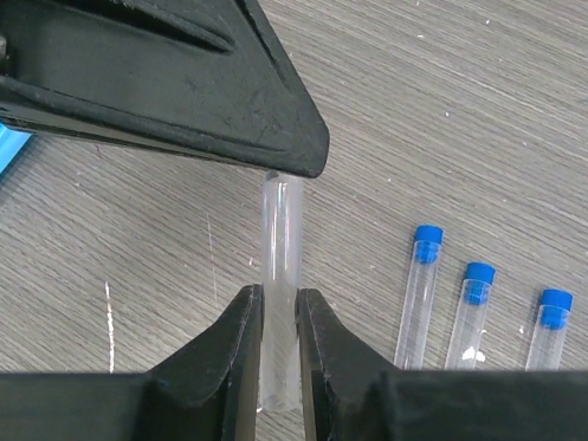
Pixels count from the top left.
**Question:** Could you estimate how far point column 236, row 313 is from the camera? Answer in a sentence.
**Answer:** From where the picture was taken, point column 236, row 313 is about 11.5 cm away.

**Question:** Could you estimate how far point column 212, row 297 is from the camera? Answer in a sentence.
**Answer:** From where the picture was taken, point column 212, row 297 is about 22.9 cm away.

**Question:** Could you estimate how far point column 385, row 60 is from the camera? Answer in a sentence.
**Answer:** From where the picture was taken, point column 385, row 60 is about 27.6 cm away.

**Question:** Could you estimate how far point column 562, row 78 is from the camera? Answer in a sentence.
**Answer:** From where the picture was taken, point column 562, row 78 is about 27.1 cm away.

